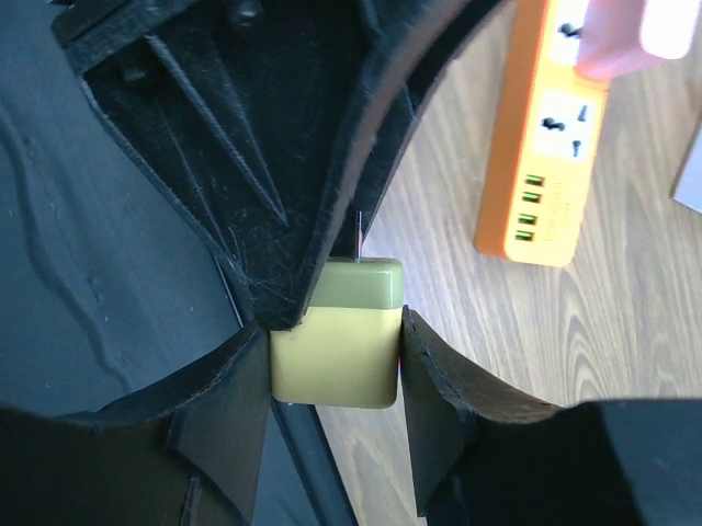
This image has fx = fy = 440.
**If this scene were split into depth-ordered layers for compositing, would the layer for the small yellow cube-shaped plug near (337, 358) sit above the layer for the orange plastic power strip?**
yes

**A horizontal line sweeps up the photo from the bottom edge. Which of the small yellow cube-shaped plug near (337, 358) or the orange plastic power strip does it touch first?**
the small yellow cube-shaped plug

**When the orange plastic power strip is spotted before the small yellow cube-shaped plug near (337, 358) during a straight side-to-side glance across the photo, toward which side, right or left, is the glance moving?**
left

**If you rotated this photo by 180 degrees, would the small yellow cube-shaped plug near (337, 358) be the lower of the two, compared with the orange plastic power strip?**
no

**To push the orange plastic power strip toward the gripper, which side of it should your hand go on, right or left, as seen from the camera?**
right

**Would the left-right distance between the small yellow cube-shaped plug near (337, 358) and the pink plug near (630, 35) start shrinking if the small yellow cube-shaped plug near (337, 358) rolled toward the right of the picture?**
yes

